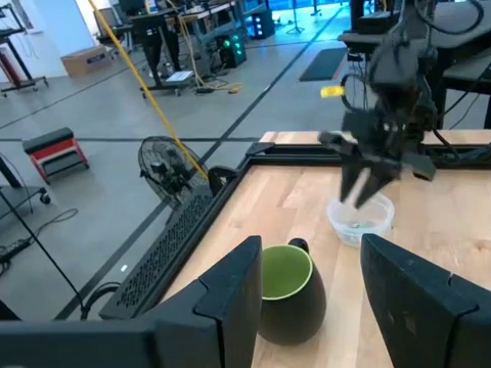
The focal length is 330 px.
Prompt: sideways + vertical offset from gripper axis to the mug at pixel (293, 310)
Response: 5 millimetres to the right; 196 millimetres down

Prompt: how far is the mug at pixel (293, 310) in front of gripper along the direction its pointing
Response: ~199 millimetres

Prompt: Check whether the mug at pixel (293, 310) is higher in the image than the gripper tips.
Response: no

